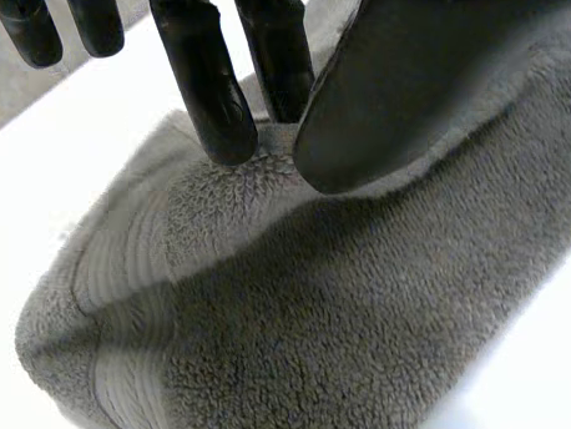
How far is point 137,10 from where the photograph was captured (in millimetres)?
708

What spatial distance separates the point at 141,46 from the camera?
63.1 cm

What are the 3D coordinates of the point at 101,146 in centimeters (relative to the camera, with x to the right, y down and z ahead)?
(-18.5, -6.8, 47.8)

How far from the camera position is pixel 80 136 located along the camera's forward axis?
51.3 centimetres

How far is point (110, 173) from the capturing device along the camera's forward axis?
436mm

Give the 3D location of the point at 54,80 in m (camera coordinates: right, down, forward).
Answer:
(-0.323, -0.187, 0.653)

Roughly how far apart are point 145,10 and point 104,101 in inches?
9.50

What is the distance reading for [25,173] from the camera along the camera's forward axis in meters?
0.503

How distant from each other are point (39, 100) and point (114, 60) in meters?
0.120

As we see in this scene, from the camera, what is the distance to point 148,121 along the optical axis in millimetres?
473

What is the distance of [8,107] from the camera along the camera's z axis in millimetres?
623

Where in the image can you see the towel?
(348, 366)

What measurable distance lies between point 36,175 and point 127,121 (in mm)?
111

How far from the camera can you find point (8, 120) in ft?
2.054
